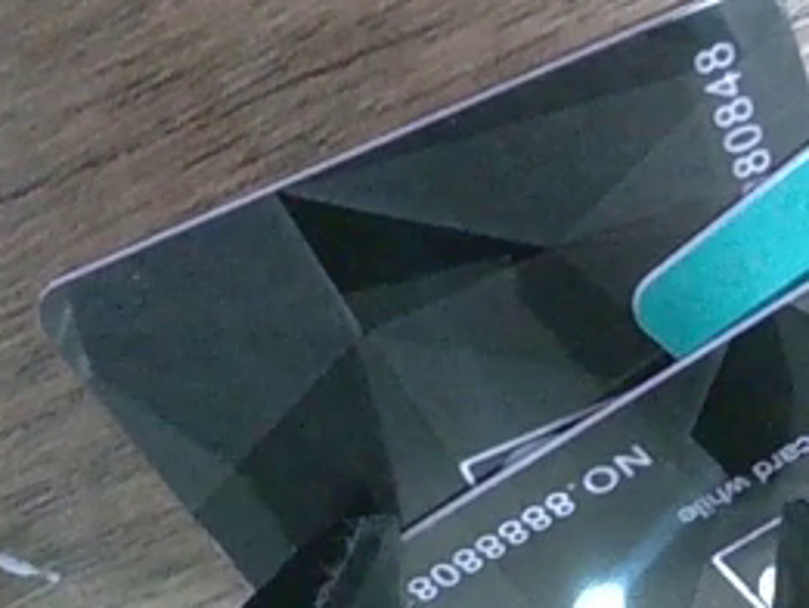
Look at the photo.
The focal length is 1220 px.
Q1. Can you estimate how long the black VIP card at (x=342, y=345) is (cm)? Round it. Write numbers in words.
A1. five centimetres

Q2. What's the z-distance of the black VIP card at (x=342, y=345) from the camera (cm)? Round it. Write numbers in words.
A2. nine centimetres

